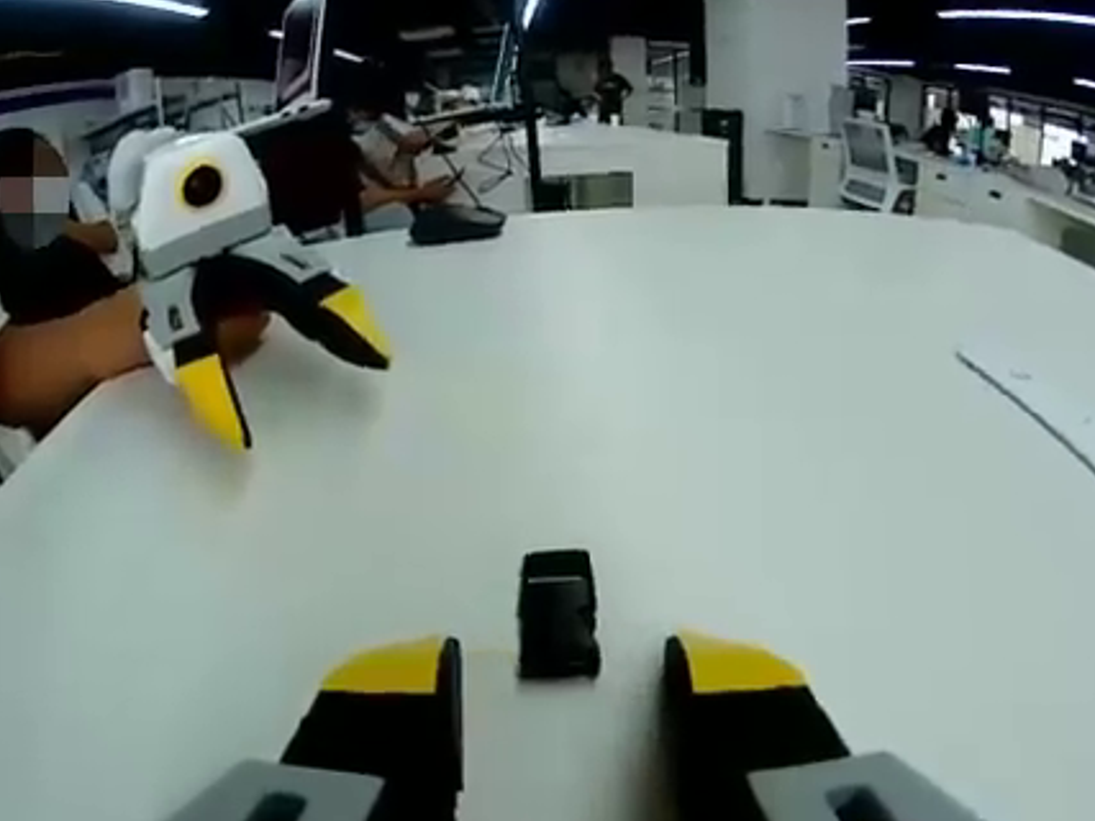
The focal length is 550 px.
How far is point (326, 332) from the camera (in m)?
0.24
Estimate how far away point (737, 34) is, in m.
3.77
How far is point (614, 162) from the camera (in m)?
1.98
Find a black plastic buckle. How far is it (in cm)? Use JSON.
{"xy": [557, 611], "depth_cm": 14.1}
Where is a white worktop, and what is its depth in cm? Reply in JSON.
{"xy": [827, 440], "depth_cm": 23.1}
